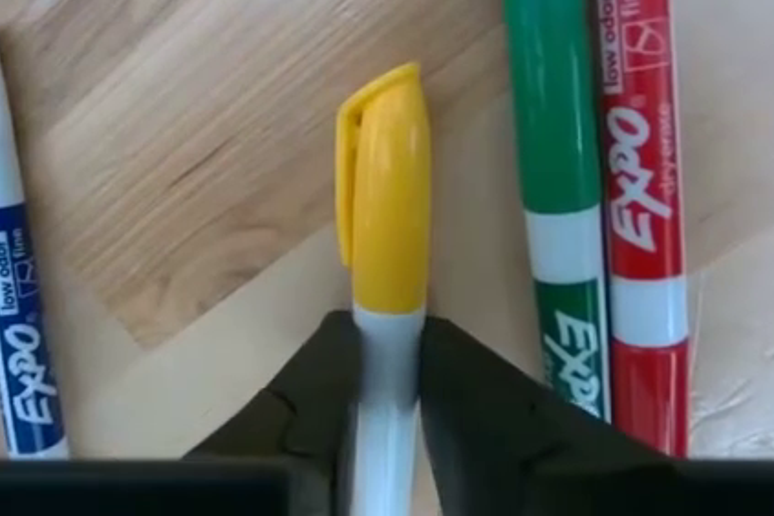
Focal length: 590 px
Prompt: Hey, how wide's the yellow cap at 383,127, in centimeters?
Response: Close to 1.5 cm.

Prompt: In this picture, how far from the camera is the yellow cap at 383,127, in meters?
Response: It's about 0.092 m away.

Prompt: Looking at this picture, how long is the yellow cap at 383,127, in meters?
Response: 0.038 m, roughly.

